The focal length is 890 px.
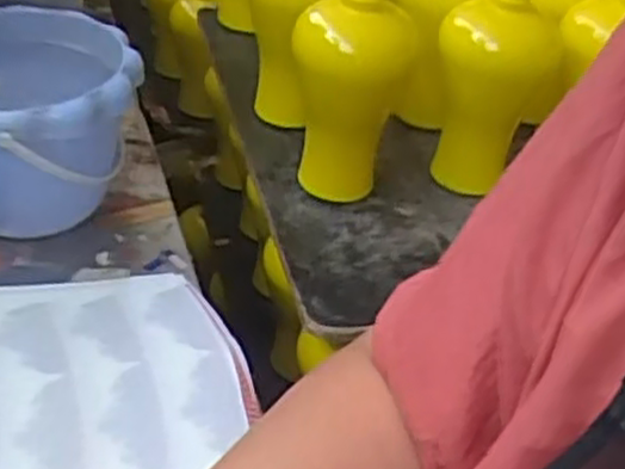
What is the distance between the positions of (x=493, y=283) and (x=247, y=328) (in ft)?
2.682

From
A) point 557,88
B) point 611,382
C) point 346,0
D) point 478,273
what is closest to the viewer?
point 611,382

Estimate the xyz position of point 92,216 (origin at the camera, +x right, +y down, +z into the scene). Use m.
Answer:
(-0.157, -0.013, 0.637)

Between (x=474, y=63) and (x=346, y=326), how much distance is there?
0.258 m

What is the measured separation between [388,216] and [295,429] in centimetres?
46.0

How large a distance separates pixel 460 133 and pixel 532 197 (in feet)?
1.718

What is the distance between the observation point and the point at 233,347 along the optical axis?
1.786 feet

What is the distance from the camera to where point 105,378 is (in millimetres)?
516

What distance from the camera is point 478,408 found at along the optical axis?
318mm

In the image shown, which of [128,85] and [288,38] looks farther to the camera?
[288,38]

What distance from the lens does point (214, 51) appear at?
3.565ft

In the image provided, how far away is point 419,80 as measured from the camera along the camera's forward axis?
743 mm

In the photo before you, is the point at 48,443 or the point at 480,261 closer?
the point at 480,261

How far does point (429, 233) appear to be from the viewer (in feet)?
2.554

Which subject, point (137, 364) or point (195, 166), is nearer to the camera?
point (137, 364)

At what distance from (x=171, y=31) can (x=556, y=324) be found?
120.5cm

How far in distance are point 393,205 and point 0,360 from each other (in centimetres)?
40.1

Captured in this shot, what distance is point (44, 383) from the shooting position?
20.00 inches

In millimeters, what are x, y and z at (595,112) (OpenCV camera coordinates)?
(84, -36, 262)

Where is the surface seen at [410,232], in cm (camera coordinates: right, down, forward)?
(8.6, -0.2, 77.4)

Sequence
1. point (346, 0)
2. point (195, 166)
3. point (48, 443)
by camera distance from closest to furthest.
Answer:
point (48, 443) < point (346, 0) < point (195, 166)

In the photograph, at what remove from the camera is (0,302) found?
551 mm

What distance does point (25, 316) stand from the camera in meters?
0.548
